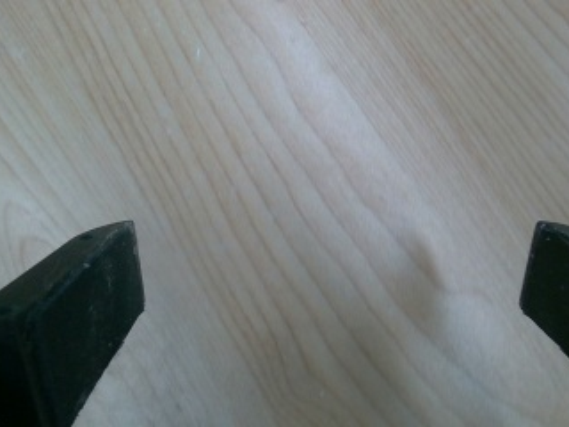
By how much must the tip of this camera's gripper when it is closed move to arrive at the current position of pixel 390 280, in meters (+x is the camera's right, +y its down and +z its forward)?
(0.024, 0.017, 0.023)

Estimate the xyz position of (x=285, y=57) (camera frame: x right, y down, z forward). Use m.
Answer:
(0.001, -0.059, 0.147)

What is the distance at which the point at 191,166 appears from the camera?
0.145 metres

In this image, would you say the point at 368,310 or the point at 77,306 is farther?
the point at 368,310

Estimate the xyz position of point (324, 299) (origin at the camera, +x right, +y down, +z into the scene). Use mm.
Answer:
(14, 30, 135)

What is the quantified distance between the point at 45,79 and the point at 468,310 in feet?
0.590

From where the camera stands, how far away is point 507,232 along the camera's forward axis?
134mm

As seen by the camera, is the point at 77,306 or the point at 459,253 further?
the point at 459,253

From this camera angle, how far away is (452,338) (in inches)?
5.14

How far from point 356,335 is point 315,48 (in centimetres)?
10.7

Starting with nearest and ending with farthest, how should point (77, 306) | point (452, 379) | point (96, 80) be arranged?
point (77, 306)
point (452, 379)
point (96, 80)

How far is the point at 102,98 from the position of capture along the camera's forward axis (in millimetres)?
150

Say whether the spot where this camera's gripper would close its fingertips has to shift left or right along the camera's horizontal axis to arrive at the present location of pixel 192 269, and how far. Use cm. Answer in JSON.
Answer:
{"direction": "left", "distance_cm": 4.6}

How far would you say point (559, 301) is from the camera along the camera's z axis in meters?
0.078

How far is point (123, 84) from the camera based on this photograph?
15.0 centimetres

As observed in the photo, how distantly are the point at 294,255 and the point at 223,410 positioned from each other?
0.058 metres

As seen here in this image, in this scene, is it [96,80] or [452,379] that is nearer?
[452,379]

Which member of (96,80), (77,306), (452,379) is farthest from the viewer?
(96,80)

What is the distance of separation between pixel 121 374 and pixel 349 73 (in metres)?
0.136

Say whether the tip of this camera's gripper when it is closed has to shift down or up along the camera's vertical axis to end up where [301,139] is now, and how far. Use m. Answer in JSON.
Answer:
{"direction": "up", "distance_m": 0.034}

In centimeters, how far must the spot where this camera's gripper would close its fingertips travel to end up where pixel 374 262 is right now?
3.2

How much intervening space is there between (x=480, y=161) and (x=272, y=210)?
0.255ft

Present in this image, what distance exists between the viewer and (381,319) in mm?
133

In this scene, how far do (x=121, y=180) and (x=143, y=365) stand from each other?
0.067 meters

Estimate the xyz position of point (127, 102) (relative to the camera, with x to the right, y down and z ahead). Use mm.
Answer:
(-60, -42, 149)

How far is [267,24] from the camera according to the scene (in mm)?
149

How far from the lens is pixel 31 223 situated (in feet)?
0.480
